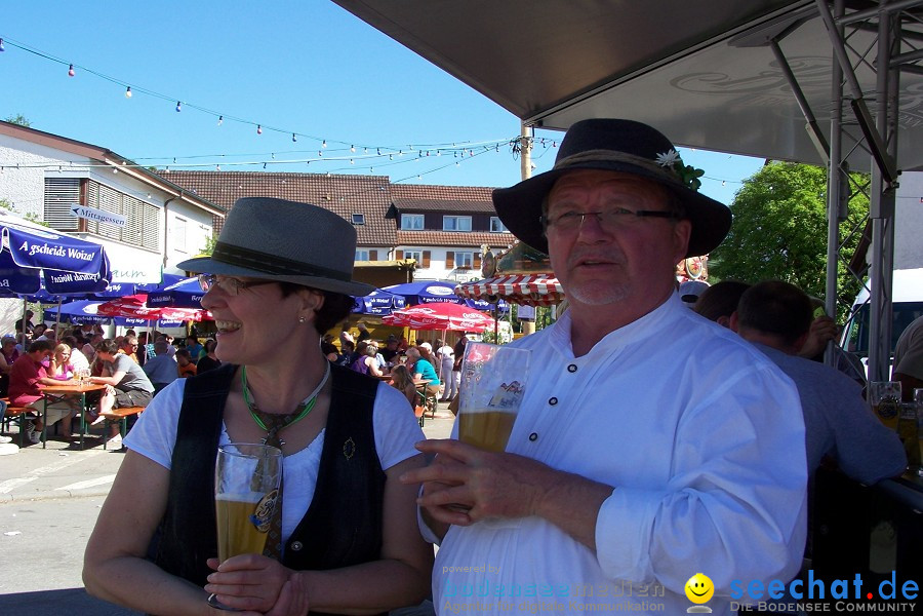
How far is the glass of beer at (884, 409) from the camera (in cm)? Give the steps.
Endpoints: (891, 381), (892, 429)
Real size ≈ 20.1 cm
Apparent size = √((892 − 891)² + (429 − 381)²) = 48 px
Focal length ≈ 760 px
Depth = focal length × real size ÷ apparent size = 760 × 20.1 ÷ 48 = 318.3 cm
